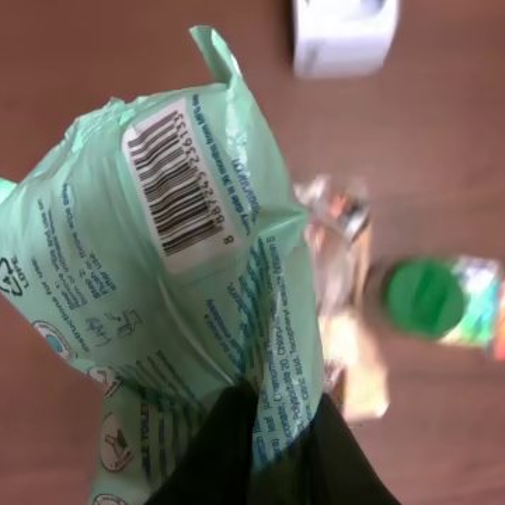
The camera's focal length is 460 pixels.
* **the barcode label at (194, 232) longest visible dimension:** 3 cm
